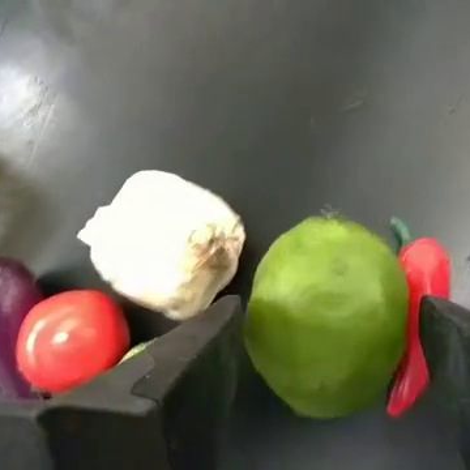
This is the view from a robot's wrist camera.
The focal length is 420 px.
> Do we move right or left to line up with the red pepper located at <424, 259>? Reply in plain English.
The lateral correction needed for the red pepper located at <424, 259> is to the right.
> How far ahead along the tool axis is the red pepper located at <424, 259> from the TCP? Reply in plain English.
The red pepper located at <424, 259> lies ahead of the gripper tips, along the gripper axis, by 2.2cm.
